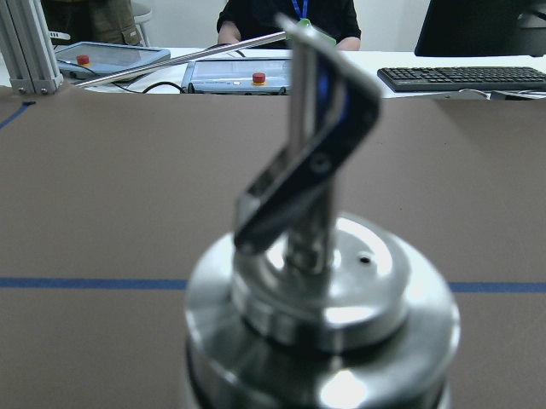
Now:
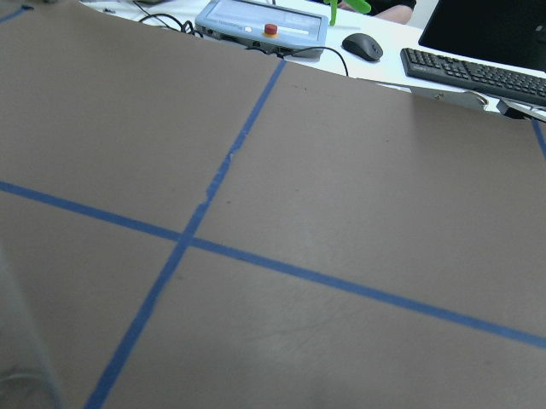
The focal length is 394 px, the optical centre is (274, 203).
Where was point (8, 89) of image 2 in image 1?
[50, 184]
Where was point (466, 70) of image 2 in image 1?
[444, 75]
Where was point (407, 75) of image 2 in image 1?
[394, 91]
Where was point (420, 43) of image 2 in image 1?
[416, 53]
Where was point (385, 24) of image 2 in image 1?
[349, 54]
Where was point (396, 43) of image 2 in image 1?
[371, 67]
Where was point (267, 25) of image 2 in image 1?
[255, 75]
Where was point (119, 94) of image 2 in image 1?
[168, 161]
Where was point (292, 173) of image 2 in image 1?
[383, 194]
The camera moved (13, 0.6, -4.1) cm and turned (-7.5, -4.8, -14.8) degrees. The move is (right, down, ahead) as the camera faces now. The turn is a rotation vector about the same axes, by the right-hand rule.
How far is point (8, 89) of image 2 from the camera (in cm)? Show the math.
Match in image 1: (50, 184)
Lens distortion: small
Corrected for the turn = (50, 184) rotated by (7.5, 4.8, 14.8) degrees = (105, 82)
Disparity in x = 105 - 8 = 97 px
Pixels from centre = 105 - 274 = -169 px
Depth = (focal length * move right - pixels from centre * move ahead) / disparity = (394 * 13 - (-169) * (-4.1)) / 97 = (5122 - 692.9) / 97 = 4429.1 / 97 = 45.7 cm
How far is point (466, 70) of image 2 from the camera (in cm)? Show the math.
Match in image 1: (444, 75)
Lens distortion: small
Corrected for the turn = (444, 75) rotated by (7.5, 4.8, 14.8) degrees = (531, 66)
Disparity in x = 531 - 466 = 65 px
Pixels from centre = 531 - 274 = 257 px
Depth = (focal length * move right - pixels from centre * move ahead) / disparity = (394 * 13 - 257 * (-4.1)) / 65 = (5122 - (-1053.7)) / 65 = 6175.7 / 65 = 95.0 cm
